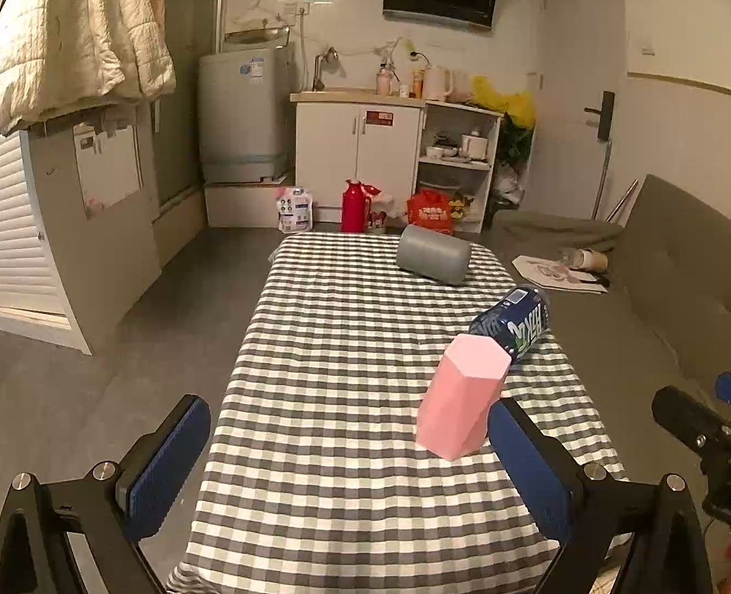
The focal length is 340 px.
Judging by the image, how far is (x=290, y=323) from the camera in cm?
40.5

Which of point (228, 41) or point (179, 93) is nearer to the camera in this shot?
point (179, 93)

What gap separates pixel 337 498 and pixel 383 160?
6.225 ft

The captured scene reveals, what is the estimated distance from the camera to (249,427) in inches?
10.83

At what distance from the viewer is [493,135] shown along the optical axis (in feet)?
6.142

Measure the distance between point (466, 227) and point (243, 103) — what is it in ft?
5.181

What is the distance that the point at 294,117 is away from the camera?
186.2 cm

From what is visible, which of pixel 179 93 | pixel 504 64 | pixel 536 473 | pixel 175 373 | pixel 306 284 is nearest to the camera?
pixel 536 473

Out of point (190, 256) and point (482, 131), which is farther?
point (482, 131)

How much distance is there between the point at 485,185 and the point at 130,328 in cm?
212.9

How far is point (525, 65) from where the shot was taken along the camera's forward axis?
178.0 centimetres

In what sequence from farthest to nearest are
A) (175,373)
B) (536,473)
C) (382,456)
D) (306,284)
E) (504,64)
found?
(504,64)
(175,373)
(306,284)
(382,456)
(536,473)

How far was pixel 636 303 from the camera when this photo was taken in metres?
0.890

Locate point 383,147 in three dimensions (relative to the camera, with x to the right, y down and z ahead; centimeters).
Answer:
(11.0, -86.2, 182.4)

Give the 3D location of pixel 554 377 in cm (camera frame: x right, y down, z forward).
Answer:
(22.7, 9.5, 35.4)

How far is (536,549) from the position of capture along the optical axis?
0.186m

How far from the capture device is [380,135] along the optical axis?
1789mm

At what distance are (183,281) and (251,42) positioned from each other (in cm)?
162.4

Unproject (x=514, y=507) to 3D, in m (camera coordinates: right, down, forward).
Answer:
(0.126, 0.172, 0.222)

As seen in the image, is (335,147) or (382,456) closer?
(382,456)

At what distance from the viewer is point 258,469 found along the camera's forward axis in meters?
0.241

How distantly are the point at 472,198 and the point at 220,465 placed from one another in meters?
2.240

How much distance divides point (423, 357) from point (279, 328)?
0.172m
